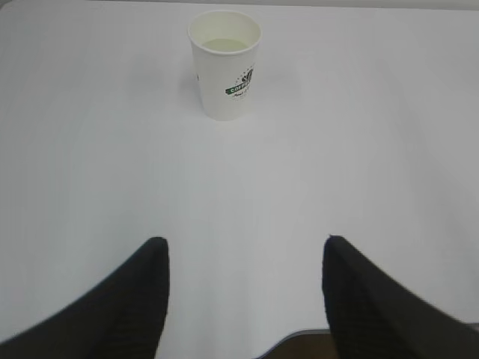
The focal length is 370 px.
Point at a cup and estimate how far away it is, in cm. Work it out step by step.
Location: (225, 63)
Edges: (195, 70), (255, 58)
Apparent size = √((255 - 195)² + (70 - 58)²) = 61 px
True size ≈ 7.2 cm
Distance from the camera = focal length × true size / apparent size = 370 × 7.2 / 61 = 43.7 cm
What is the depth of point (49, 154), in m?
0.437
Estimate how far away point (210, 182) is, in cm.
42.4
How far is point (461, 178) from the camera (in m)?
0.444
